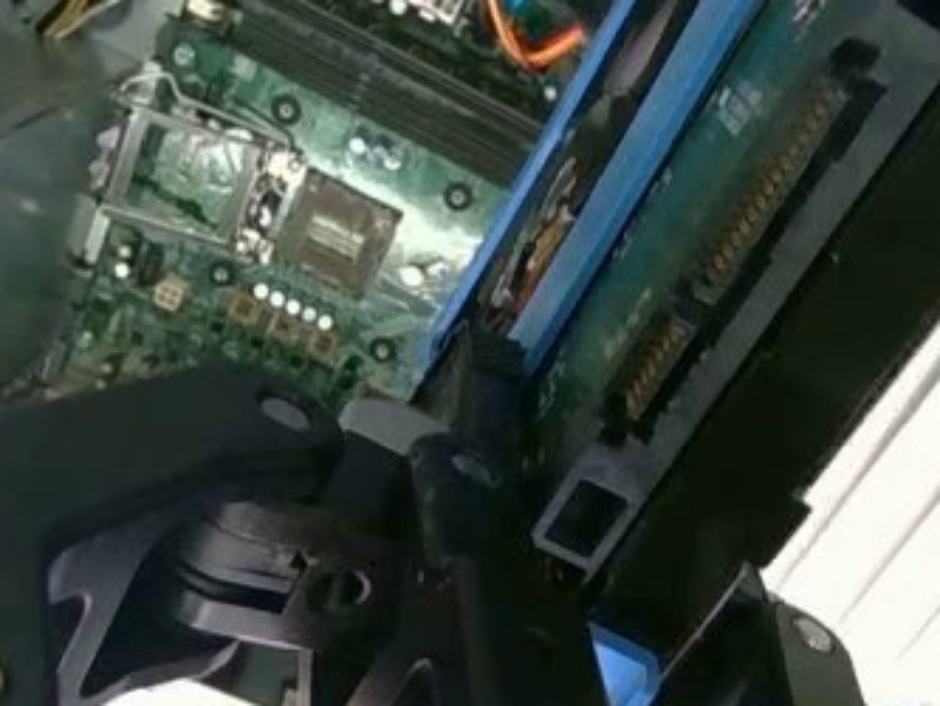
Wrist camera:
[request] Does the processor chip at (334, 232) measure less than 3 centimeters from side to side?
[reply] No.
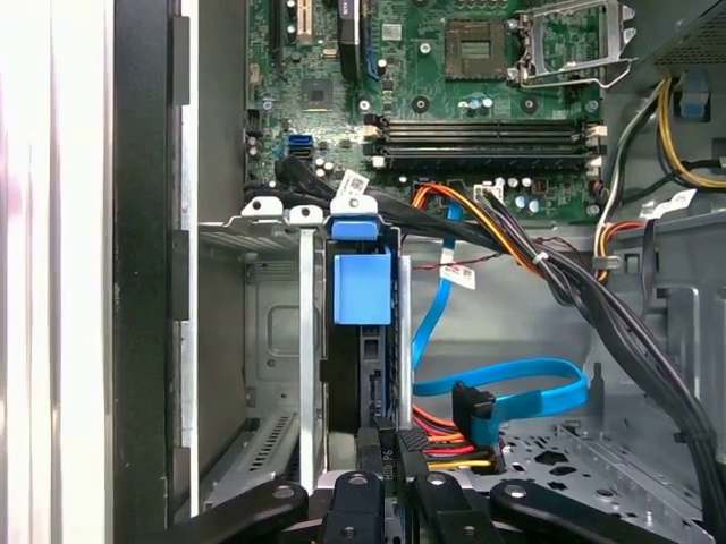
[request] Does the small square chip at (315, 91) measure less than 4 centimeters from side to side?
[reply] Yes.
